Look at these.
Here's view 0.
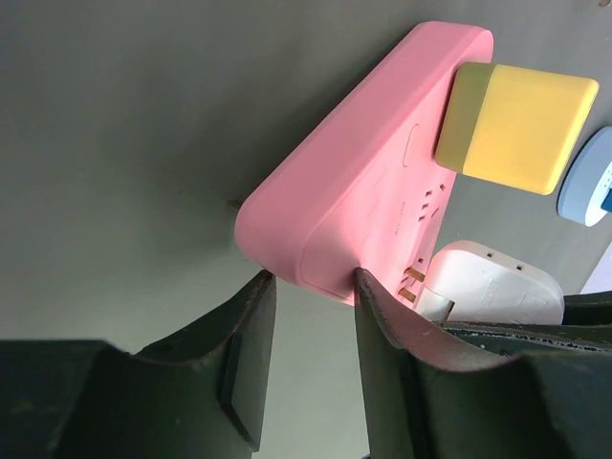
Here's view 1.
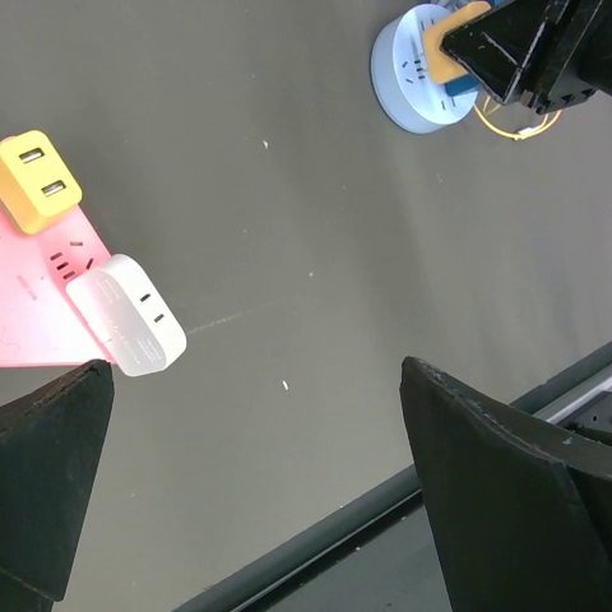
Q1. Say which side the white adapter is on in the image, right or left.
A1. left

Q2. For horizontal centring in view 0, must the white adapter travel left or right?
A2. left

